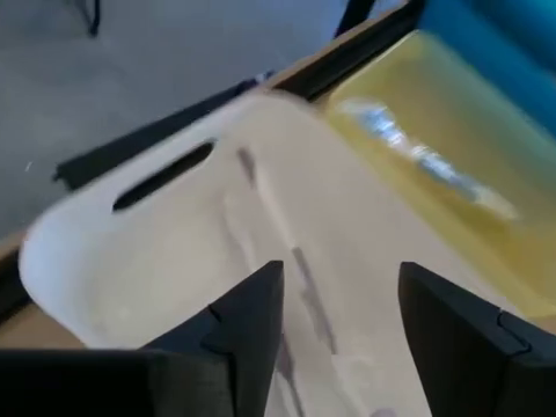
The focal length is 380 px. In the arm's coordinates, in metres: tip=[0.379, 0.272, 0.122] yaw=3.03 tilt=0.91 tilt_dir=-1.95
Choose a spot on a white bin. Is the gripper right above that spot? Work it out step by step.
White bin: at (153, 266)
Spot straight below the gripper: (259, 346)
Error right in the picture ≈ -0.062 m
Error up in the picture ≈ 0.038 m
Picture right, in the arm's axes = (cos(yaw), sin(yaw)) = (cos(3.03), sin(3.03)) = (-0.994, 0.111)
Picture up, in the arm's axes = (-sin(yaw), cos(yaw)) = (-0.111, -0.994)
Move = error right × picture right + error up × picture up = -0.062 × (-0.994, 0.111) + 0.038 × (-0.111, -0.994) = (0.057, -0.045) m
New position = tip + move = (0.379, 0.272) + (0.057, -0.045) = (0.436, 0.227) m
Distance to move = √(0.057² + (-0.045)²) = 0.073 m
Lined up (within 0.02 m)? 0.073 ≥ 0.02, so no
